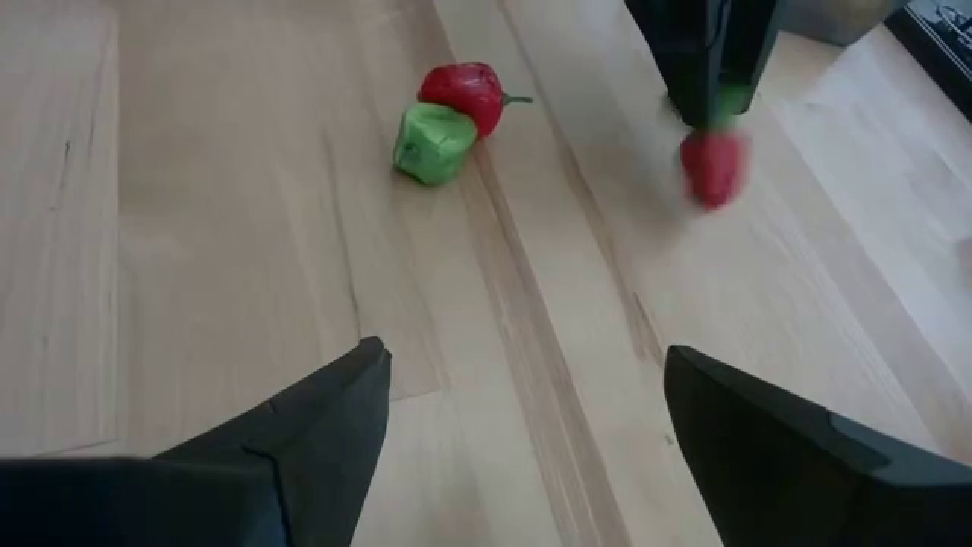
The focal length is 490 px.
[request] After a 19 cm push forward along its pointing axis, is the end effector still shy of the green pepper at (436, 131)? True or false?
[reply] False
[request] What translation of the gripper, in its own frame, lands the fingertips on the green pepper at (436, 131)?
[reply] 31 mm to the left, 41 mm up, 102 mm forward.
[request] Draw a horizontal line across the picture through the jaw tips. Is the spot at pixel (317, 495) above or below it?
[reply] Below.
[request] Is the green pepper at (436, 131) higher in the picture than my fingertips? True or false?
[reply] True.
